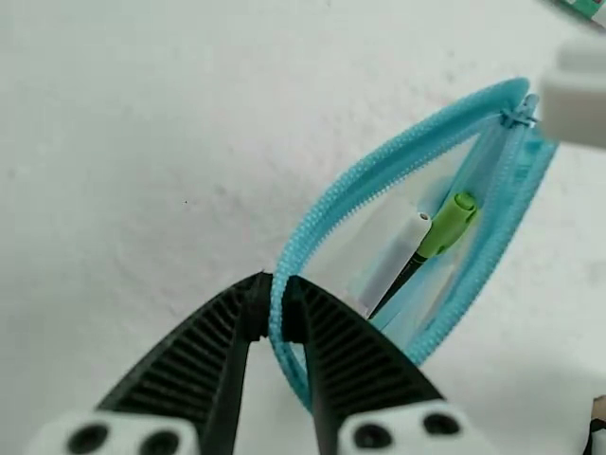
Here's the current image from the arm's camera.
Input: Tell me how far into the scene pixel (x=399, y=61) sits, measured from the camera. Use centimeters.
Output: 32.6 centimeters
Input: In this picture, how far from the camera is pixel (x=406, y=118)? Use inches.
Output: 12.5 inches
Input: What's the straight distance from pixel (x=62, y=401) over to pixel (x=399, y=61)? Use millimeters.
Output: 350 millimeters
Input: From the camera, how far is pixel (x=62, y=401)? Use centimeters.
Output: 30.5 centimeters
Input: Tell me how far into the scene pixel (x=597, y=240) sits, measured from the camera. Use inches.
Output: 11.7 inches
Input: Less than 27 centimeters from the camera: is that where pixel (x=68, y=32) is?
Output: no
